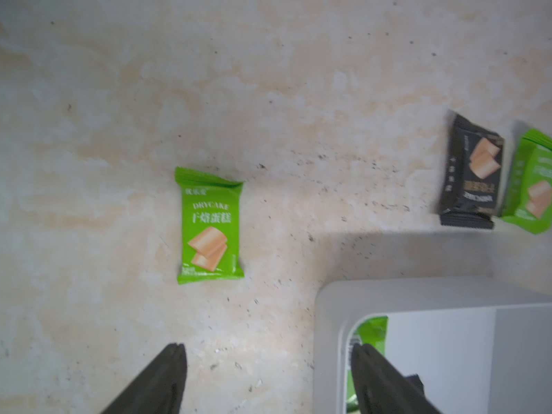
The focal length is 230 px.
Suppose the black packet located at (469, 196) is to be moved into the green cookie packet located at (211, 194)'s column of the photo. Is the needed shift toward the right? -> No
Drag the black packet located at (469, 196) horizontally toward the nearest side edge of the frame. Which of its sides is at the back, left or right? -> Left
